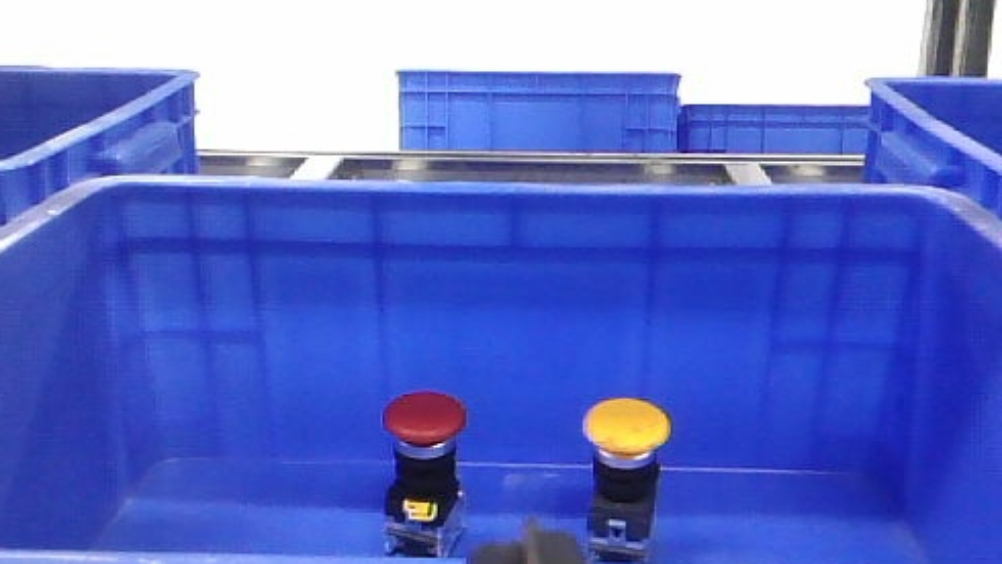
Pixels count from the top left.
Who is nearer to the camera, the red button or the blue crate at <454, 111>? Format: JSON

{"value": "red button"}

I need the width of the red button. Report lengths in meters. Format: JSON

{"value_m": 0.038}

